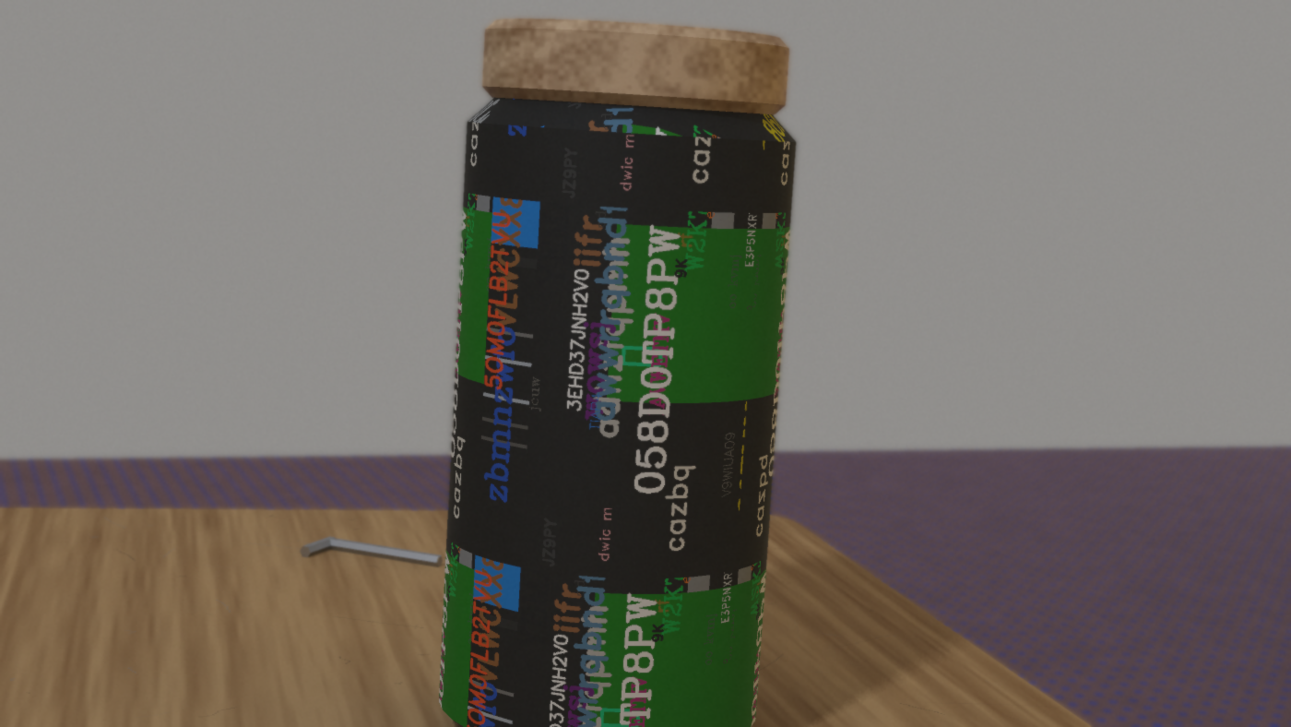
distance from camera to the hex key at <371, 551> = 52.0 centimetres
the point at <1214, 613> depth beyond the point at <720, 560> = 340.8 centimetres
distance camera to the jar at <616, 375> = 34.3 centimetres
